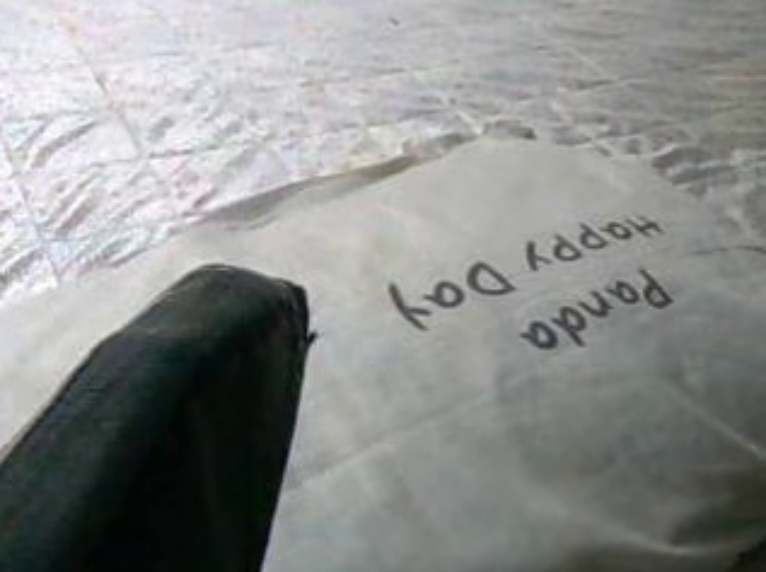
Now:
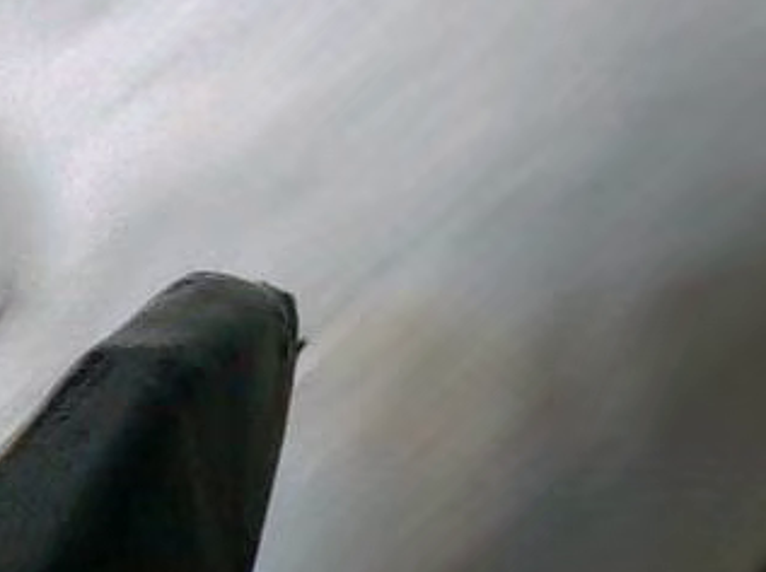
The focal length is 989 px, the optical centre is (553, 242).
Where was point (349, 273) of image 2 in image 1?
out of view
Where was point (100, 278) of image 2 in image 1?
out of view
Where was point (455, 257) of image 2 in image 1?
out of view
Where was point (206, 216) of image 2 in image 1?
out of view
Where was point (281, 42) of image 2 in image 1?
out of view
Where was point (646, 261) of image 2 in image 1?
out of view
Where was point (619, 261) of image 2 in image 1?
out of view
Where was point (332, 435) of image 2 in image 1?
out of view
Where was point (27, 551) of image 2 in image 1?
on the gripper
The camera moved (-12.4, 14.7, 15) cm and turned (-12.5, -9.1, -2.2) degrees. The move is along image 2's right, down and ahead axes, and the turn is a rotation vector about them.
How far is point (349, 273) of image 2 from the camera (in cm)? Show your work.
Match in image 1: out of view, so can't triangulate
Depth by eye ~ 12.9 cm
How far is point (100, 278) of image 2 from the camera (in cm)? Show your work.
Match in image 1: out of view, so can't triangulate
Depth by eye ~ 13.8 cm
